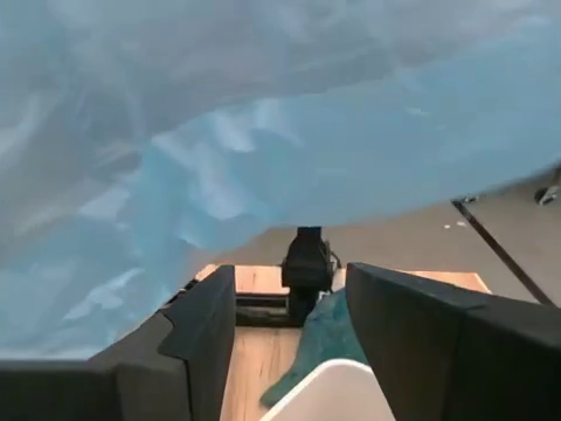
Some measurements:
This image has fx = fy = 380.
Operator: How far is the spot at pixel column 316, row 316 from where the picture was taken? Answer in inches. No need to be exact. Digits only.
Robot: 23
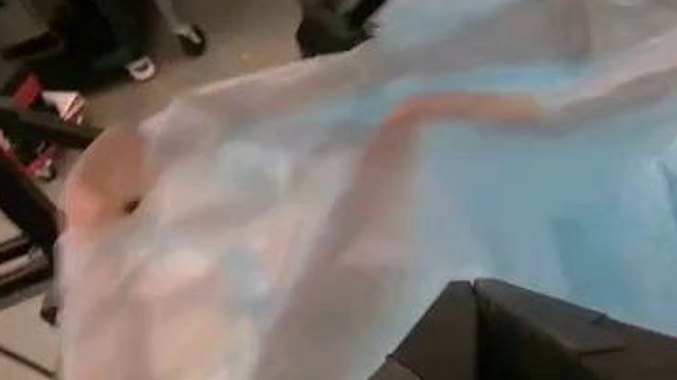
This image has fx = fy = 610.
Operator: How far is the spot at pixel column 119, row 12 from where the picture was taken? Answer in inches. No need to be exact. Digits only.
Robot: 98
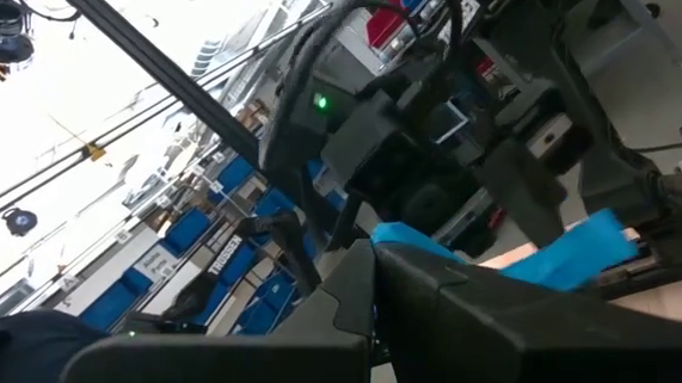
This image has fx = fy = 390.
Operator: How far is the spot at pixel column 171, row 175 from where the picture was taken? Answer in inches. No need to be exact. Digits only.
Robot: 143
